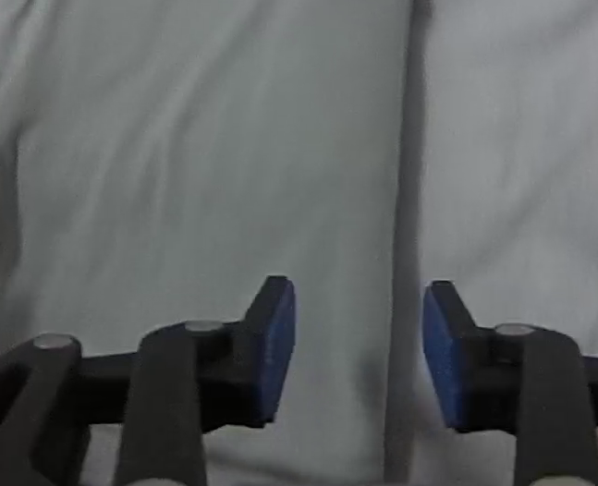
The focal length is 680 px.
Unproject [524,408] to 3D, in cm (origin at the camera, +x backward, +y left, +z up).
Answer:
(-7.6, -2.5, -2.0)

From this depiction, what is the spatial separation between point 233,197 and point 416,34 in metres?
0.092

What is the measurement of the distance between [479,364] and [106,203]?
0.223 metres

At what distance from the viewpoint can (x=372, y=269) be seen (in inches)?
8.92

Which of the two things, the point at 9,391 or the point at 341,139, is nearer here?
the point at 9,391

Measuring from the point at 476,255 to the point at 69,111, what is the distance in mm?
201

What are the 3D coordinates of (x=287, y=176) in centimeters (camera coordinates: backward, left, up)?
(-24.7, 0.4, 2.4)

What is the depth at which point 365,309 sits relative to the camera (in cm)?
22.4

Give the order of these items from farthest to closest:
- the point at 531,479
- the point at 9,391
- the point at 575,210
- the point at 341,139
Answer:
1. the point at 341,139
2. the point at 575,210
3. the point at 9,391
4. the point at 531,479

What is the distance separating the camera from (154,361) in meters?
0.090

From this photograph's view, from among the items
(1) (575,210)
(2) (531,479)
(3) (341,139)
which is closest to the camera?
(2) (531,479)

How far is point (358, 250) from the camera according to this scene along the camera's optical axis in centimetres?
23.0

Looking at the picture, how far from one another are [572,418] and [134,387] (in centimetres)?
5.2

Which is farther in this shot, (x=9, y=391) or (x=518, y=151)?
(x=518, y=151)

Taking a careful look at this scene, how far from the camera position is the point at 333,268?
0.233 m

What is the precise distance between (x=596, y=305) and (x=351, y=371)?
0.079 metres

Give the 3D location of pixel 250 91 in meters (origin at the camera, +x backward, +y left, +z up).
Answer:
(-0.263, 0.019, 0.058)

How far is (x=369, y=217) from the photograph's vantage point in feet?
0.759

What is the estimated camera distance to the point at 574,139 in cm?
21.2

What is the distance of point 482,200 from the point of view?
224mm

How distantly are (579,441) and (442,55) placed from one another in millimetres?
198

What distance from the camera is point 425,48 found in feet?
0.811

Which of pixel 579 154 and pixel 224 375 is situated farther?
pixel 579 154
